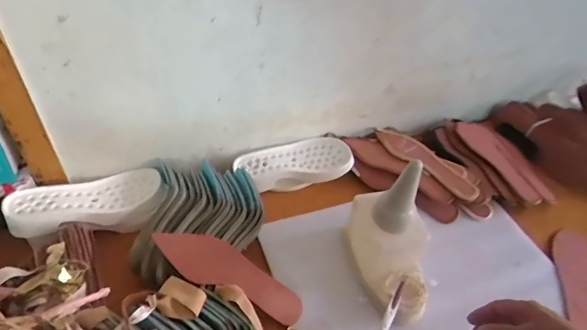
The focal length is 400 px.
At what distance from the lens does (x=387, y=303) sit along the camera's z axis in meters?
0.64

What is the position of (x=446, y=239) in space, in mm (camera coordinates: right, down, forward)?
(294, 144, 769)

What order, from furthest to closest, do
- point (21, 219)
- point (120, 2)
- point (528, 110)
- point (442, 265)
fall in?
point (528, 110)
point (442, 265)
point (21, 219)
point (120, 2)

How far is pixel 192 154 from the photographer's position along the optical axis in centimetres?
80.5

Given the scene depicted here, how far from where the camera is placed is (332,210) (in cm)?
78.0

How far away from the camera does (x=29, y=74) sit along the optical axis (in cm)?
58.8

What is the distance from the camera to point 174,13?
2.024 feet

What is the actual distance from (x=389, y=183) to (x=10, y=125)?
697 millimetres

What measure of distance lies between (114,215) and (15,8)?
1.116 feet

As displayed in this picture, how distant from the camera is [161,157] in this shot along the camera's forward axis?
2.595ft

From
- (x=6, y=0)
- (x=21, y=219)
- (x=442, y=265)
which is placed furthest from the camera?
(x=442, y=265)

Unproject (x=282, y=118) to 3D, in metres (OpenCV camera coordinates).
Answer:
(-0.021, -0.094, 0.809)

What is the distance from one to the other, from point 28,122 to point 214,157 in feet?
1.06

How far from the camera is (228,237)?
686 mm

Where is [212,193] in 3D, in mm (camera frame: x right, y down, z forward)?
(-146, 52, 718)

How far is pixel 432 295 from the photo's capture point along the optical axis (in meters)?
0.69

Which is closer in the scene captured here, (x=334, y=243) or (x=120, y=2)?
(x=120, y=2)

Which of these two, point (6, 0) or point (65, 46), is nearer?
point (6, 0)

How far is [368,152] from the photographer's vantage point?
34.89 inches

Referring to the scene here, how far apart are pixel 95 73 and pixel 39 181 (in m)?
0.24

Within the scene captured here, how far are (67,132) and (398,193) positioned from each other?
0.56m

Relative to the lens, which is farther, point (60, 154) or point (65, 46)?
point (60, 154)

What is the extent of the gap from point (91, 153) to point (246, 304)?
40.5 cm
